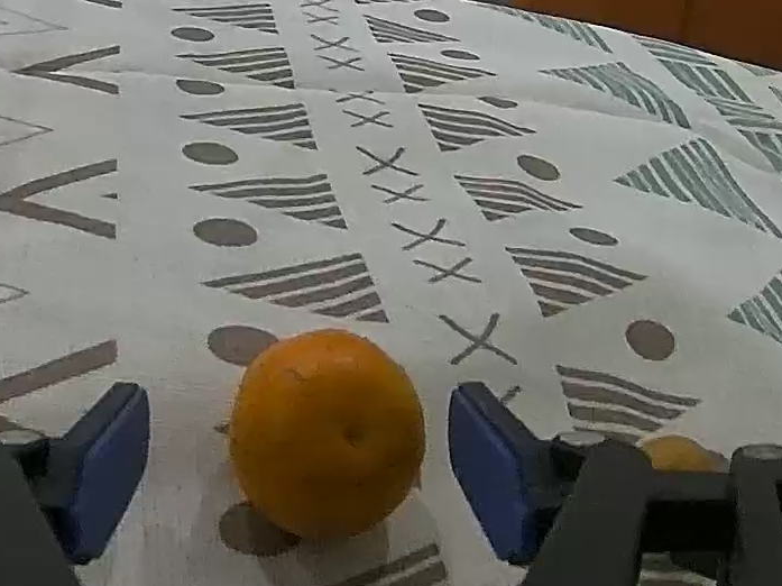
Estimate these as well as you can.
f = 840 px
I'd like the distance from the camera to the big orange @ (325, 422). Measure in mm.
about 157mm
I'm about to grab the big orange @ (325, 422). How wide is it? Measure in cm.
about 4.0cm
